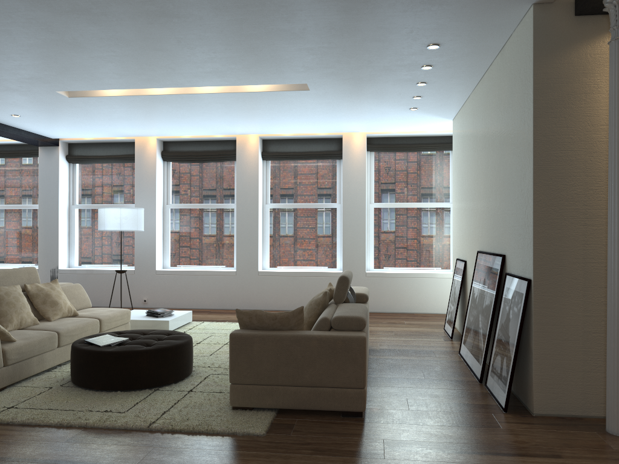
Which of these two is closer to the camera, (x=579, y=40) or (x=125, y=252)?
(x=579, y=40)

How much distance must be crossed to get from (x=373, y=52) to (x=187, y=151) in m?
5.49

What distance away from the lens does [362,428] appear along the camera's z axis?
3631 mm

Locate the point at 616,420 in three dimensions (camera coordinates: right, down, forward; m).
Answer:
(2.01, 1.23, 3.50)

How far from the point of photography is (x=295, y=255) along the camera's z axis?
9488 mm

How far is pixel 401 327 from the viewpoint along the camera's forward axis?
755cm

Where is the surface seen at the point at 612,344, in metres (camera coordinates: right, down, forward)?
(2.00, 0.74, 3.53)

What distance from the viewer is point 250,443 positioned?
11.0 feet

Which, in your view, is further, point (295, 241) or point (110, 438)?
point (295, 241)

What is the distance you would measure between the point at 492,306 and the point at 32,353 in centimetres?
411

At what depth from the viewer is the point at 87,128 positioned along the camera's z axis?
8550mm

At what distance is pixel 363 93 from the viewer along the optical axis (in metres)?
6.42

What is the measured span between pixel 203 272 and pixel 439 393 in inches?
227

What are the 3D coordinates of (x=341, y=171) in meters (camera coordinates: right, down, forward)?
(0.56, -1.06, 9.39)

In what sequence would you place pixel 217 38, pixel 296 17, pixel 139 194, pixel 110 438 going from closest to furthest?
1. pixel 110 438
2. pixel 296 17
3. pixel 217 38
4. pixel 139 194

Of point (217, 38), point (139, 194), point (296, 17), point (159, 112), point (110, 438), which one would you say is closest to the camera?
point (110, 438)

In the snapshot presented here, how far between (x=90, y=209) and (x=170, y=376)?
633cm

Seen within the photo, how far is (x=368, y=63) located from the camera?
527 centimetres

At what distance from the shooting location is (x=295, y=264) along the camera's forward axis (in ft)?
31.1

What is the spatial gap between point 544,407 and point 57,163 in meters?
8.89

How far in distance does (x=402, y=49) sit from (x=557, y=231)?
7.08ft

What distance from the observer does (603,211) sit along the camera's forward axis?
3837mm

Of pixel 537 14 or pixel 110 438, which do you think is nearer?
pixel 110 438
